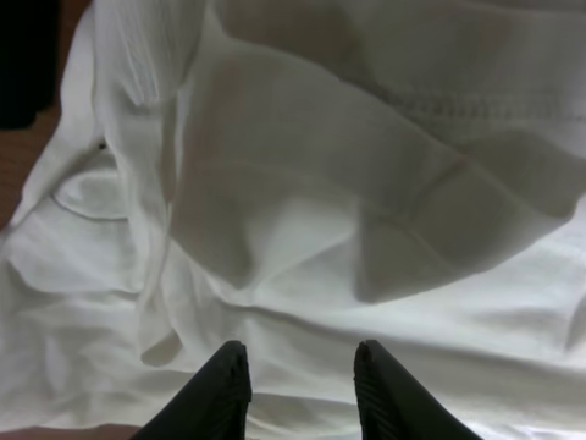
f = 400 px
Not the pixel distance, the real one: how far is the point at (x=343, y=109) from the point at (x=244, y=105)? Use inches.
0.8in
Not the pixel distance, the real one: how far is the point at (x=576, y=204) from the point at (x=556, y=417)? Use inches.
3.0in
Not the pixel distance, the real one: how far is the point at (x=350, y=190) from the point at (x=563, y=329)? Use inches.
3.0in
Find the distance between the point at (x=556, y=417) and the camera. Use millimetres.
121mm
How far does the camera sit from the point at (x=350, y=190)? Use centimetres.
9.3cm
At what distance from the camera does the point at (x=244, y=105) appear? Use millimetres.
86mm
